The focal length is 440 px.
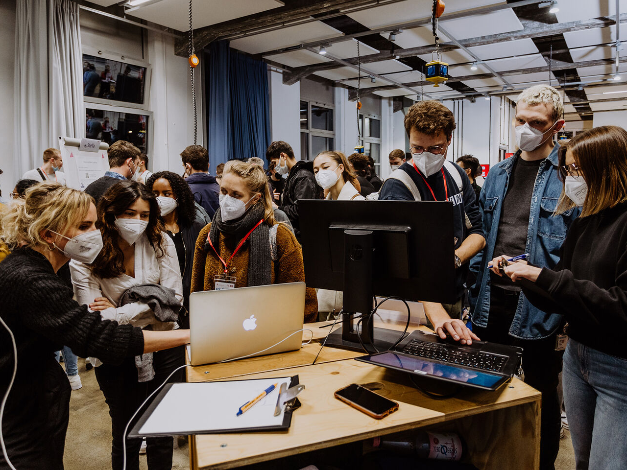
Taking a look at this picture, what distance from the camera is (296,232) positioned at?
3577 millimetres

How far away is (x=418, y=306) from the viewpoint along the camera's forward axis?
1.78 m

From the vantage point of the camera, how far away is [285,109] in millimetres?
7598

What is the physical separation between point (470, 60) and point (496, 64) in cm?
62

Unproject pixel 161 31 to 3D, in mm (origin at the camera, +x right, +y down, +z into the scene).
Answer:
(-1848, -2485, 5495)

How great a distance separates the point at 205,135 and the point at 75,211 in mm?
5124

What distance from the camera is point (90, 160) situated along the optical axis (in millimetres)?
3920

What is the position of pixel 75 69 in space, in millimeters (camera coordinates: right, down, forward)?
(-2558, -1780, 4877)

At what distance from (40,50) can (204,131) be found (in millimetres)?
2222

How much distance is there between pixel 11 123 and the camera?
15.6 feet

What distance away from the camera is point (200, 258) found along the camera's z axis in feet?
6.81

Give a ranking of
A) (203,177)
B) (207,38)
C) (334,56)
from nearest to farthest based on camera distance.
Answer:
(203,177), (207,38), (334,56)

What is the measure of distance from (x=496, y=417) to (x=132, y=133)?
18.4ft

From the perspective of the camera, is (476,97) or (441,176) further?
(476,97)

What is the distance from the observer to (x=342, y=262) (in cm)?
148

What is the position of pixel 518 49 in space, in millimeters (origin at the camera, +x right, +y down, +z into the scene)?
(3129, -2843, 6700)

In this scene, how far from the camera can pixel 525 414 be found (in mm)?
1253

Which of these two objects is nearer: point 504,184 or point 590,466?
point 590,466

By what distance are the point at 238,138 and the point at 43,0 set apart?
2.72 meters

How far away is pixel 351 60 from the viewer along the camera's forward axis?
7.34 metres

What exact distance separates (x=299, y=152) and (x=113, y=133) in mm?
3213

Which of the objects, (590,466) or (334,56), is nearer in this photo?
(590,466)

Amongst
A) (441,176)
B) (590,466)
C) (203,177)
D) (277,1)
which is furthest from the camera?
(277,1)
